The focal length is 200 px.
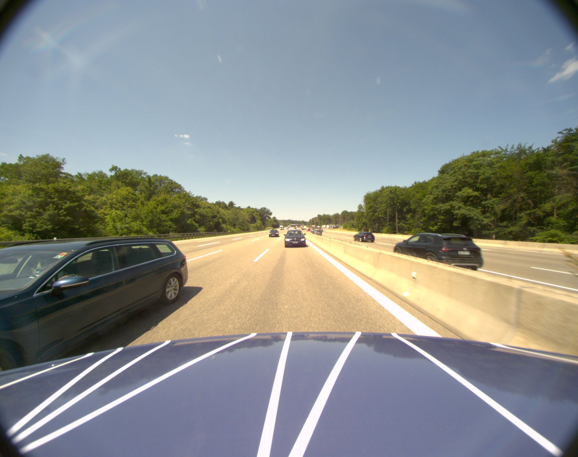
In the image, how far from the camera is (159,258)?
419cm

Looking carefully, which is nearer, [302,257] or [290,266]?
[290,266]

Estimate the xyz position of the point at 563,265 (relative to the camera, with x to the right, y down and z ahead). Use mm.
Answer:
(3346, 427, 2484)

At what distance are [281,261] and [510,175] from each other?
57698mm

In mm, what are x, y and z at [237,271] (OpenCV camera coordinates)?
(-2130, 1635, 8155)

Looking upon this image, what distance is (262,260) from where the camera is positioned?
36.0 ft

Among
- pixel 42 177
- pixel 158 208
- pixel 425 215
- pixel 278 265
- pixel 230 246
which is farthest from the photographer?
pixel 425 215

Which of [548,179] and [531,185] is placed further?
[531,185]

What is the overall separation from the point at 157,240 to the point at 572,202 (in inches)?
2670

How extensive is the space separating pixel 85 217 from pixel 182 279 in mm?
28039

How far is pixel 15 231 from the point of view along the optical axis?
1982 centimetres

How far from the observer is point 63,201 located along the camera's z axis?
21.5 meters

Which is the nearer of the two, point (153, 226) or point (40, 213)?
point (40, 213)

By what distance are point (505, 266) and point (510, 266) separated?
9cm

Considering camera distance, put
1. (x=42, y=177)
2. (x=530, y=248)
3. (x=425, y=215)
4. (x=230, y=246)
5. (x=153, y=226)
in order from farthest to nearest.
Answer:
(x=425, y=215) → (x=42, y=177) → (x=153, y=226) → (x=230, y=246) → (x=530, y=248)

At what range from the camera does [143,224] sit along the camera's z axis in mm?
37227

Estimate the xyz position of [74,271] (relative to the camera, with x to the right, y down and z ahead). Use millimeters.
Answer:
(-2785, 530, 2622)

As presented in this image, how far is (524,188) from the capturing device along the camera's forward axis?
146 feet

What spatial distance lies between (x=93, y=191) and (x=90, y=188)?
1.09 meters

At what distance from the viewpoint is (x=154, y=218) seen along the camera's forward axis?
3818 cm

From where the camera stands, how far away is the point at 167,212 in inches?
1701

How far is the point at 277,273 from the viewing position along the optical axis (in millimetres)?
7583

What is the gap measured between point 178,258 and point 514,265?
871 cm
